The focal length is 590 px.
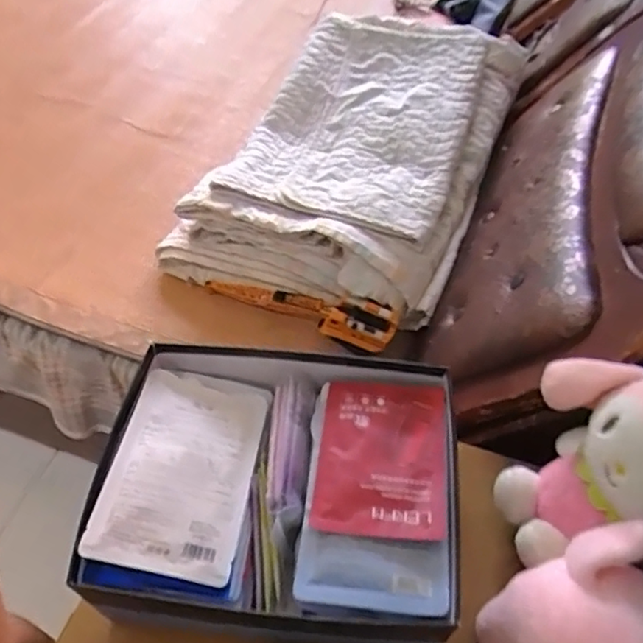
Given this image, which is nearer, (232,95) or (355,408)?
(355,408)

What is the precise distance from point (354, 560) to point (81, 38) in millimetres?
1486

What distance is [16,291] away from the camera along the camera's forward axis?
90.0 cm

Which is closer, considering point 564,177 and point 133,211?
point 564,177

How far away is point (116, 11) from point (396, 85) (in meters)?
0.910

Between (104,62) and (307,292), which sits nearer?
(307,292)

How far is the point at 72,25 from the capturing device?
1.514 metres

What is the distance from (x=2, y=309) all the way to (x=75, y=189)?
12.39 inches

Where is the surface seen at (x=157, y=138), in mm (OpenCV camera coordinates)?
(-322, -357, 1171)

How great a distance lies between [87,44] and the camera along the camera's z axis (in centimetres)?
146.6

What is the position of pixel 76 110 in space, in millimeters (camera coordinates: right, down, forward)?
(-510, -438, 1247)

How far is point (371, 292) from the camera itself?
803mm

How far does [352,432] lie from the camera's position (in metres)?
0.524

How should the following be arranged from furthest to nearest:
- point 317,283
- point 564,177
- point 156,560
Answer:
point 317,283 > point 564,177 > point 156,560

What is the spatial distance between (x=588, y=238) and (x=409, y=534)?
1.275ft

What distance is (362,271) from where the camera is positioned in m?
0.806

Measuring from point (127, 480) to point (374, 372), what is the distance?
0.241 meters

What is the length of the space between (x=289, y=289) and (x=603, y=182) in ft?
1.416

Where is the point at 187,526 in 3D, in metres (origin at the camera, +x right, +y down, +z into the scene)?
(-0.108, 0.165, 0.470)

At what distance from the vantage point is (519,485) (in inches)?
21.36

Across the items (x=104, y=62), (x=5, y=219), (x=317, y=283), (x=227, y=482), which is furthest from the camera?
(x=104, y=62)

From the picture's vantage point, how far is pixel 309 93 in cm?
102.9

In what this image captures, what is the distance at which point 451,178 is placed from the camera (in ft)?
2.965
